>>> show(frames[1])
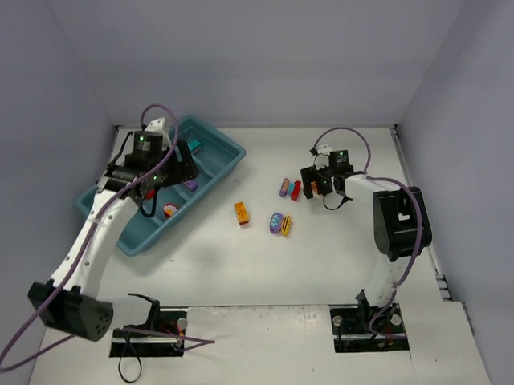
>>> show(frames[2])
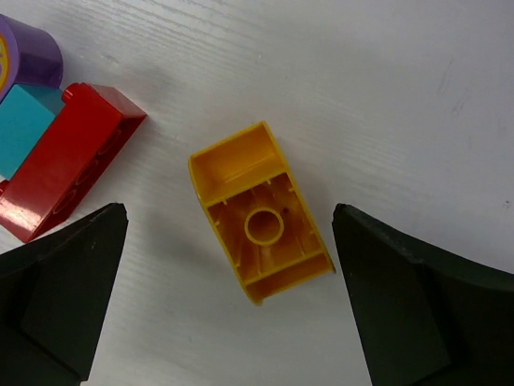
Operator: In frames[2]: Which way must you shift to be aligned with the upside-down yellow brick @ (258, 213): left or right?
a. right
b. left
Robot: a
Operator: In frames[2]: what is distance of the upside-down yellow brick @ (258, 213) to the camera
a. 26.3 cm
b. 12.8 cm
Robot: b
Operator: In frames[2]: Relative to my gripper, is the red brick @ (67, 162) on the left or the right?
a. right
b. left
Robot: b
